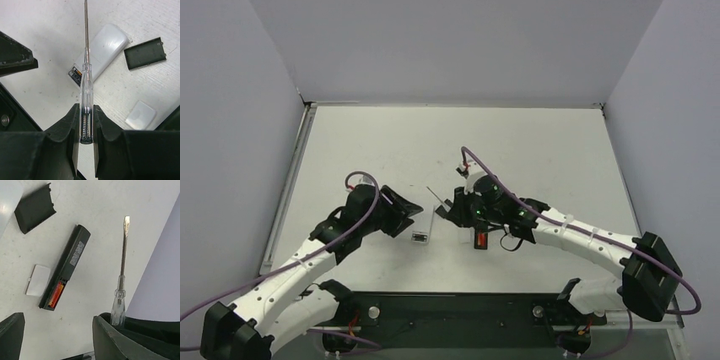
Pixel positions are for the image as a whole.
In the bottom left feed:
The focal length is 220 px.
Give me the longest visible dimension of the slim black remote control at (67, 264). Use inches. Use a full sentence.
=> Measured end to end, the slim black remote control at (67, 264) is approximately 5.8 inches.
Where along the depth axis is the slim black remote control at (67, 264), counting from the camera in inches? Use a full sentence.
=> The slim black remote control at (67, 264) lies at roughly 13.9 inches from the camera.
